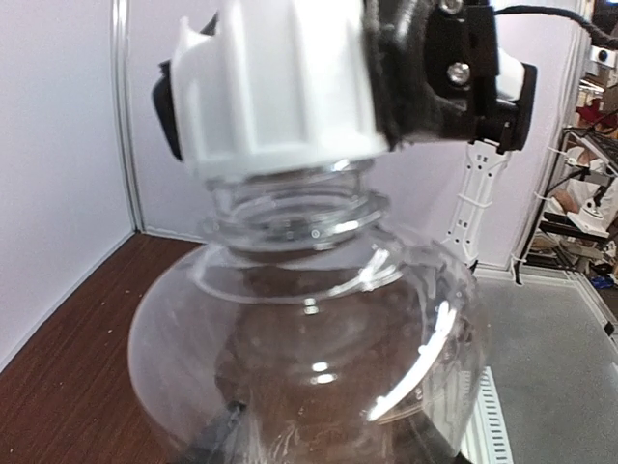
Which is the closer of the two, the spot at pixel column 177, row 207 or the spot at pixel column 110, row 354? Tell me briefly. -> Closer: the spot at pixel column 110, row 354
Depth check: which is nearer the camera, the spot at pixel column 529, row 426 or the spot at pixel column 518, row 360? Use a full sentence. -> The spot at pixel column 529, row 426 is the nearer one.
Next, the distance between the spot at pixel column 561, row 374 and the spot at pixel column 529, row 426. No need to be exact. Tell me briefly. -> Looks like 6 inches.
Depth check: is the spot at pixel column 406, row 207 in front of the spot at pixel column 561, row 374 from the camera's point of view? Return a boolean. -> false
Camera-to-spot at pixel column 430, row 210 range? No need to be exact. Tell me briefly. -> Approximately 28 inches.
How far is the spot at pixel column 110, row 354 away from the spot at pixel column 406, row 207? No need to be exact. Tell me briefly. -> That's roughly 27 inches.
